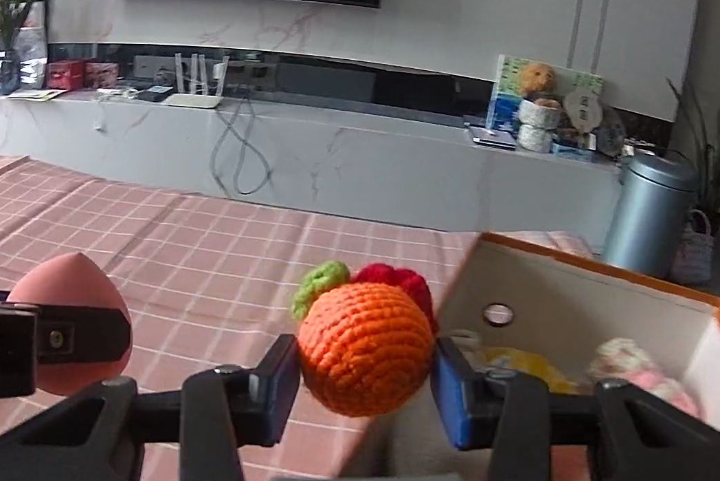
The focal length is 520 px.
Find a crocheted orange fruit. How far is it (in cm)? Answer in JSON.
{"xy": [367, 347], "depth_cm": 11.8}
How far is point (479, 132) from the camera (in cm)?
176.6
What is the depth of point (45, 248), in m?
0.51
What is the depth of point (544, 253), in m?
0.38
